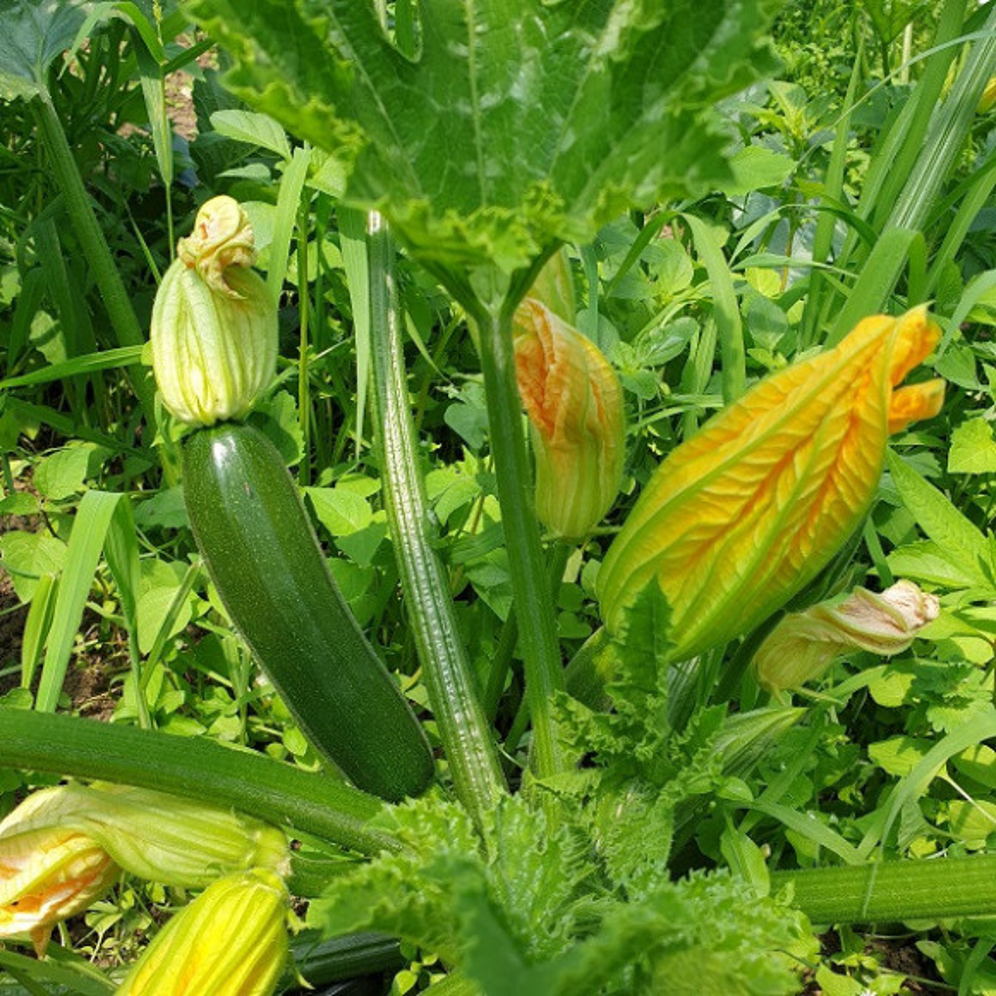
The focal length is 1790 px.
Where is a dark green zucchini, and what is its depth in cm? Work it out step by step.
Position in the image: (297, 612)
Opposite edges: (198, 430), (400, 797)
Span in the image = √((400 - 198)² + (797 - 430)²) = 419 px
True span ≈ 17.9 cm
Depth = focal length × true span / span in the image = 1790 × 17.9 / 419 = 76.5 cm
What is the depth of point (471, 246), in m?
0.573
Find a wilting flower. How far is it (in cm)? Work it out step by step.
Position in the image: (770, 486)
Opposite edges: (612, 631), (931, 325)
Span in the image = √((931 - 612)² + (631 - 325)²) = 442 px
True span ≈ 15.8 cm
Depth = focal length × true span / span in the image = 1790 × 15.8 / 442 = 64.0 cm
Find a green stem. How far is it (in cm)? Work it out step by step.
Position in the image: (419, 553)
Opposite edges: (373, 213), (476, 811)
Span in the image = √((476 - 373)² + (811 - 213)²) = 607 px
True span ≈ 26.7 cm
Depth = focal length × true span / span in the image = 1790 × 26.7 / 607 = 78.7 cm
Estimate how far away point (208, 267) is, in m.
0.740
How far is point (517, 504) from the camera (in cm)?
65.5
